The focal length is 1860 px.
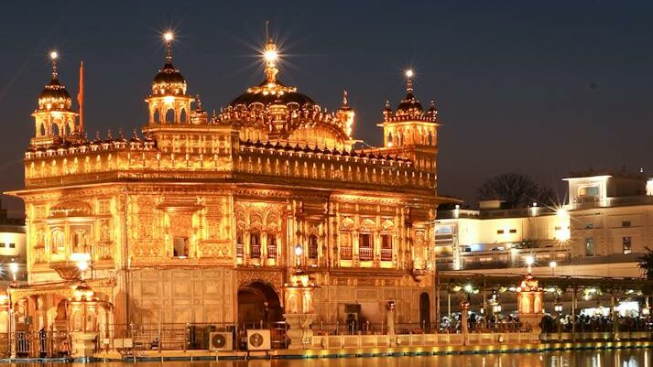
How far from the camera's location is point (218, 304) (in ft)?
210

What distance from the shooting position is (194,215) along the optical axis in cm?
6422

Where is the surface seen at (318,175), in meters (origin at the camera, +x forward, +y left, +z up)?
(69.15, 0.31, 0.31)

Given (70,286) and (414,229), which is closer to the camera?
(70,286)

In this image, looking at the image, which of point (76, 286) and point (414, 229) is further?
point (414, 229)

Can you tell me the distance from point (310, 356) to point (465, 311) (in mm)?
10363

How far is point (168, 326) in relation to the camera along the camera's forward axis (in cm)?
6351

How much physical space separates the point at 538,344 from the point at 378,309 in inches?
246

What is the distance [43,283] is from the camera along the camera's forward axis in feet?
212

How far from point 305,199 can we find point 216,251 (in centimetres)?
526

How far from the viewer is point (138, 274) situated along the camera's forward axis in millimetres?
63087

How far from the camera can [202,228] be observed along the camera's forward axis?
64.0 m

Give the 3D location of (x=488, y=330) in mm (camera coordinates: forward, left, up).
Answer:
(71558, -6215, -5661)

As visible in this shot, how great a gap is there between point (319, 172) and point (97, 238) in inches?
372

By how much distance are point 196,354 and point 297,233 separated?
1001 cm

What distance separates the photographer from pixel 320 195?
225 ft

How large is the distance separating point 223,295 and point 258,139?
7746mm

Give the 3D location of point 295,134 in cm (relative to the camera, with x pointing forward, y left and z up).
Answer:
(7108, 119, 189)

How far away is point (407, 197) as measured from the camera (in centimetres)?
7363

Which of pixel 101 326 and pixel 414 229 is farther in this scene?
pixel 414 229

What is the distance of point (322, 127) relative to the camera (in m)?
72.3
